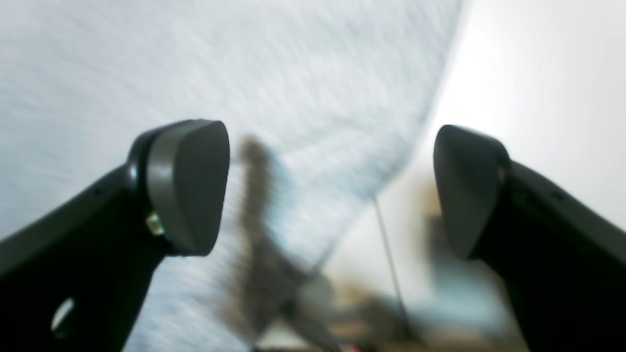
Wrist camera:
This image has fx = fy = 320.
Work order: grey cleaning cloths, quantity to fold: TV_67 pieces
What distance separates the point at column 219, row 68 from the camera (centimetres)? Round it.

14 centimetres

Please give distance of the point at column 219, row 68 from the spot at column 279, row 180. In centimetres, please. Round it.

6 centimetres

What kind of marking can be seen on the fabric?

Faint, mottled lighter patches

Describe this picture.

A blurry close-up shows two black gripper fingers over a pale blue-grey cloth, with a whitish surface on the right.

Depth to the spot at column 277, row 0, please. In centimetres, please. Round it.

12 centimetres

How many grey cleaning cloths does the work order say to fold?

TV_67 pieces

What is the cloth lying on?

The cloth is lying on a pale, whitish surface.

